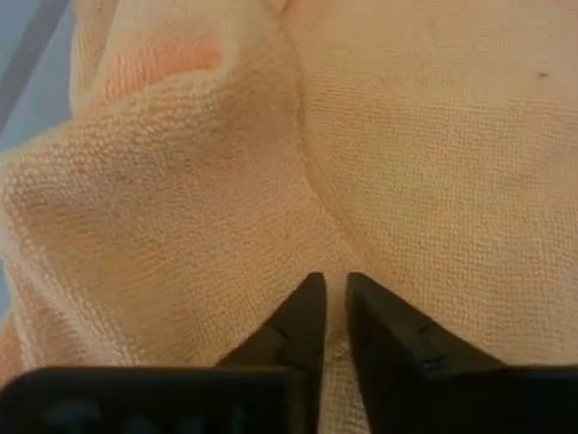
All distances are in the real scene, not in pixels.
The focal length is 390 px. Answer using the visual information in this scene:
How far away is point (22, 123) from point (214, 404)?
0.17 m

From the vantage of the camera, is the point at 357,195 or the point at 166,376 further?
the point at 357,195

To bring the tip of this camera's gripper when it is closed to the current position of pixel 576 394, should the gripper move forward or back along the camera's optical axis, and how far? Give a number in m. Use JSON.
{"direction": "back", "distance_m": 0.074}

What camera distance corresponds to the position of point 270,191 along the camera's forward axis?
0.409ft

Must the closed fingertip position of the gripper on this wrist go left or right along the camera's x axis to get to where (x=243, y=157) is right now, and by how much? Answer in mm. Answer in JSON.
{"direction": "left", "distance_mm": 26}

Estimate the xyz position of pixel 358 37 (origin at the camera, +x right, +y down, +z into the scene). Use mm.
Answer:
(29, -75, 163)

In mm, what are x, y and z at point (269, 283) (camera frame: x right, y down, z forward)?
(-6, 20, 116)

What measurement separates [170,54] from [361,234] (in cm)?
7.6

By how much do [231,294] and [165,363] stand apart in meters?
0.03

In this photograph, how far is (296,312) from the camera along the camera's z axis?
0.08 m

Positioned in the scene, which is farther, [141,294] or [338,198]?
[338,198]

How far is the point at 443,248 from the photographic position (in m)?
0.12

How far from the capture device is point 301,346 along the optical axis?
0.211 feet

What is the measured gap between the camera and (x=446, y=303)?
0.380 feet

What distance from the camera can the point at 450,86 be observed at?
5.84 inches

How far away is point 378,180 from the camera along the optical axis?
134 millimetres

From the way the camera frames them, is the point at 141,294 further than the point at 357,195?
No

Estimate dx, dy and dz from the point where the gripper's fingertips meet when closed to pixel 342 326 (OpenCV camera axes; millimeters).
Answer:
(2, 12, 2)

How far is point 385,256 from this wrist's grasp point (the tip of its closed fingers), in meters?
0.02

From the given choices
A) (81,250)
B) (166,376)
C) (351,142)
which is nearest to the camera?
(166,376)

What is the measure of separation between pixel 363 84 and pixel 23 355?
140mm

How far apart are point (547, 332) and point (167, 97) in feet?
0.40

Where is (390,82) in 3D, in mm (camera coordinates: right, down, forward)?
(40, -52, 151)

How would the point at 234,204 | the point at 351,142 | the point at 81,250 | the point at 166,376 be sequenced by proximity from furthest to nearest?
1. the point at 351,142
2. the point at 234,204
3. the point at 81,250
4. the point at 166,376

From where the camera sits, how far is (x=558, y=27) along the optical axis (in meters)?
0.16

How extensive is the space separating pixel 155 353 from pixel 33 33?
0.17 meters

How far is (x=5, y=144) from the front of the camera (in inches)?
6.20
